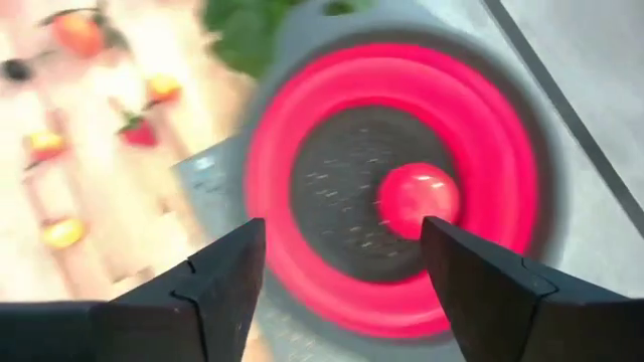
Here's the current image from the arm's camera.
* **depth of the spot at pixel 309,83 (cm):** 21.3
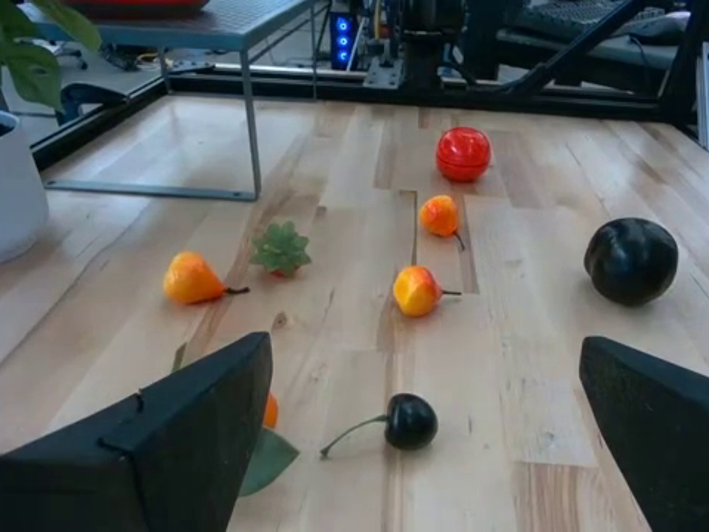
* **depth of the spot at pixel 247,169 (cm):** 48.5
